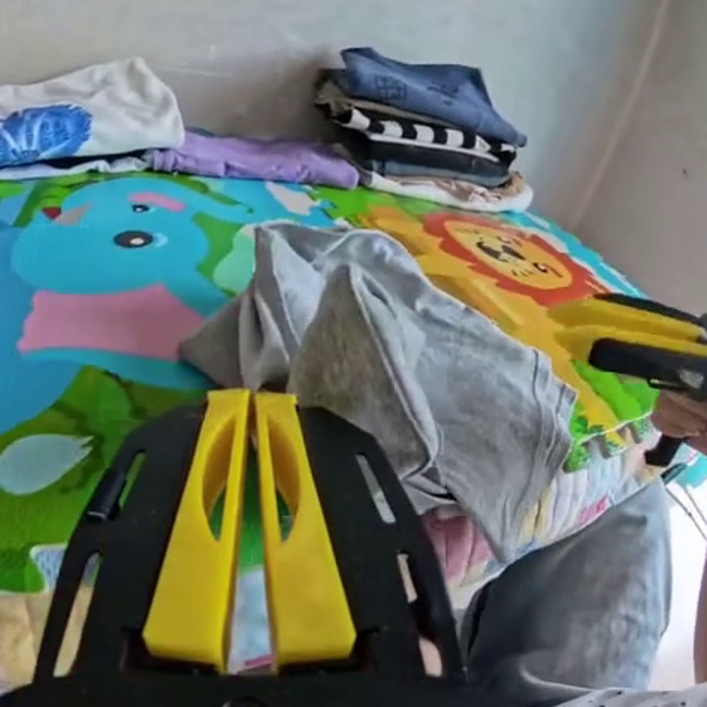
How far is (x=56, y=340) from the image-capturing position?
1.242 feet

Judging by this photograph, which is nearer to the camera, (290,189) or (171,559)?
(171,559)

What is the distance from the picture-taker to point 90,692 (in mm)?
38

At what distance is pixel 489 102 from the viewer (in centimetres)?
120.5

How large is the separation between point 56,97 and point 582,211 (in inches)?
101.01

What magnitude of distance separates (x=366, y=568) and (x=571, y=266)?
1.20 m

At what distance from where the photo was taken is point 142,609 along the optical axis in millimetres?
56

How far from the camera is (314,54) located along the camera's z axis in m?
1.19

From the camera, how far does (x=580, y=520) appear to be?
0.58 m

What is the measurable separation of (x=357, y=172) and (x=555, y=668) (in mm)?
1175

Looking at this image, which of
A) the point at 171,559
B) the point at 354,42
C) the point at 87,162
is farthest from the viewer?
the point at 354,42

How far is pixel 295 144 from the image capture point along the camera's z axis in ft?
3.69

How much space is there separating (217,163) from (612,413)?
905 mm

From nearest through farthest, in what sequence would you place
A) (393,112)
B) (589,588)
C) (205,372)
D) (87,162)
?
(205,372) → (589,588) → (87,162) → (393,112)

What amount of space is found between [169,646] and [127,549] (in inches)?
0.83

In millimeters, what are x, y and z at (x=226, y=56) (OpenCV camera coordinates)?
(-337, -920, 1077)

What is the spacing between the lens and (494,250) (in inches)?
38.11

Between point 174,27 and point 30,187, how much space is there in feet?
2.28

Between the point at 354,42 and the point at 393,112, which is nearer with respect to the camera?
the point at 393,112

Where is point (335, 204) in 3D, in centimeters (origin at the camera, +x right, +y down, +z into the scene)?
(-3.2, -33.6, 92.7)

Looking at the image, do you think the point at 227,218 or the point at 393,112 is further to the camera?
the point at 393,112

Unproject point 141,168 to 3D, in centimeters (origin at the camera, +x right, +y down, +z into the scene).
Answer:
(-45.2, -42.6, 81.2)

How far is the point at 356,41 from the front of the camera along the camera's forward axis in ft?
3.99
